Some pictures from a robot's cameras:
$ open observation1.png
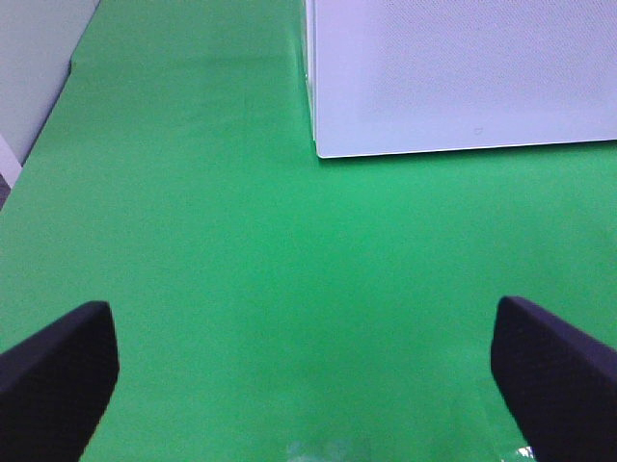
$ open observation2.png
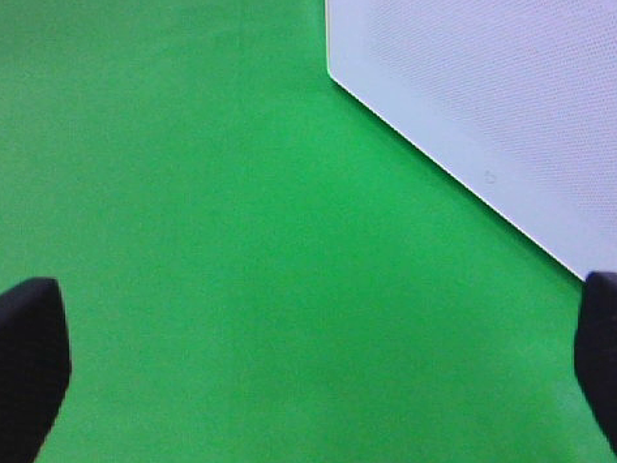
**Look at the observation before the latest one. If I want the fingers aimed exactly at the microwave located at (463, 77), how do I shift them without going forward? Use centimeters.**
right: 15.6 cm and up: 2.8 cm

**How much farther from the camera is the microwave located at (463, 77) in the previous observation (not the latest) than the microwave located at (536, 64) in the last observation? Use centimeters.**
11.4 cm

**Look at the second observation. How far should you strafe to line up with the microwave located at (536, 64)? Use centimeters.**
right: 11.7 cm

